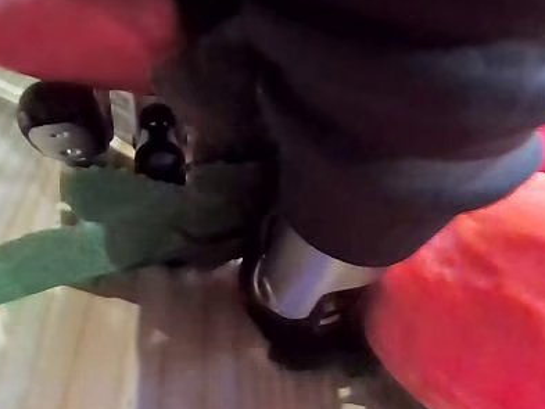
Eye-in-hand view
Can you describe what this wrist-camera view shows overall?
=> A large dark shape fills much of the upper and central view, with a shiny silver curved part below it and bright red areas at the upper left and lower right. On the left are some green material and two small dark objects. A pale, wood-like surface lies underneath.
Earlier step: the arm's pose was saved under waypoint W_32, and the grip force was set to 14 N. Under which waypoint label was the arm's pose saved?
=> The arm's pose was saved under waypoint W_32.
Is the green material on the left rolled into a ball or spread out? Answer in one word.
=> Spread
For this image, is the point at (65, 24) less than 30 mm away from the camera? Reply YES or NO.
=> NO
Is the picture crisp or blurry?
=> The picture is blurry, with soft edges and little fine detail.
